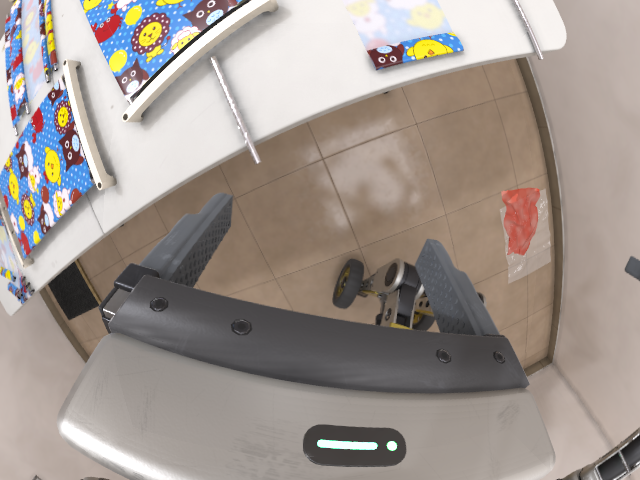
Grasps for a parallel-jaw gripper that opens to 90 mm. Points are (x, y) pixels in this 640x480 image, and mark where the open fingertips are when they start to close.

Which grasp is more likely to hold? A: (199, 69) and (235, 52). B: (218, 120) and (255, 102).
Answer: B

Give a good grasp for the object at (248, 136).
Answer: [[223, 112], [244, 101]]

